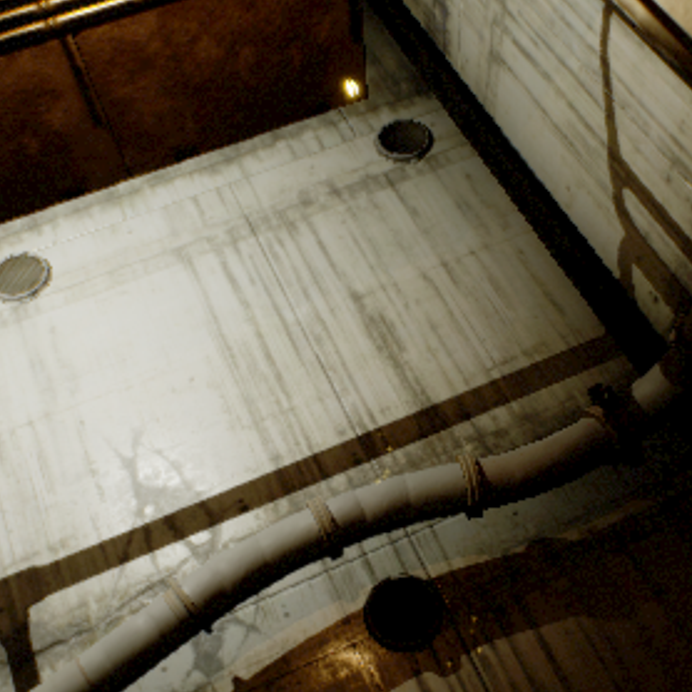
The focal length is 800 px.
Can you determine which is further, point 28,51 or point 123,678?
point 123,678

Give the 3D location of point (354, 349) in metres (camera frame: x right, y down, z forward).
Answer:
(0.12, 0.10, 10.06)

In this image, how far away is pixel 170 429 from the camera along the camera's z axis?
31.4 feet

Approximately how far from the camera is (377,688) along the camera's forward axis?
7577 mm

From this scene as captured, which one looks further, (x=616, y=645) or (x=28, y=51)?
(x=616, y=645)

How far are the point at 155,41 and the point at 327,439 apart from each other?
4.83 m

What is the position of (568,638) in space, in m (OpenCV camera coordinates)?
(2.29, 3.00, 7.71)

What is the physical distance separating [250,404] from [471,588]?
348 centimetres

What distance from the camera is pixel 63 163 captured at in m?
6.16

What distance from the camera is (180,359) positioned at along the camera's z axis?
10.2 meters

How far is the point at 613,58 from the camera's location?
849cm

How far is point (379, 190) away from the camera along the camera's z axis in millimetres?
11630

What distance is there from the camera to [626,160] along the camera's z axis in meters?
8.82

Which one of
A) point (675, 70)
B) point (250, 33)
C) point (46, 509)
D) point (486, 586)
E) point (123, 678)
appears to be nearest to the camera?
point (250, 33)

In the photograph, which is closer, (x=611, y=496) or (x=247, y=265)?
(x=611, y=496)

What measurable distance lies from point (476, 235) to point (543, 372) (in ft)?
7.64

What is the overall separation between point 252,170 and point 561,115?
4478 mm

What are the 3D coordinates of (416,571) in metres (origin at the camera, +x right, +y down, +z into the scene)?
(0.77, 2.44, 8.27)

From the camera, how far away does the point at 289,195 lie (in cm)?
1171

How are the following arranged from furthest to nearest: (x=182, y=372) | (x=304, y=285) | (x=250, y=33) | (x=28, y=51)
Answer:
(x=304, y=285)
(x=182, y=372)
(x=250, y=33)
(x=28, y=51)

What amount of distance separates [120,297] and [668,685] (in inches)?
319

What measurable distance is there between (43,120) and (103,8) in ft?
2.95

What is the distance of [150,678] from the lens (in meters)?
7.82
